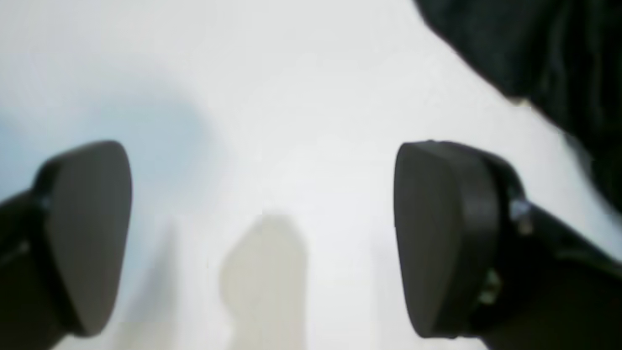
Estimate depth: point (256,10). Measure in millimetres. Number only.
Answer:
177
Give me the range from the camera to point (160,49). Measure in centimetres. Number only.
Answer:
16.3
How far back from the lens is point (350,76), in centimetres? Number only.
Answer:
18.0
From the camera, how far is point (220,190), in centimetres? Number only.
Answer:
15.6
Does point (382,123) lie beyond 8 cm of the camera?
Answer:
Yes
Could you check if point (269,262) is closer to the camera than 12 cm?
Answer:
No
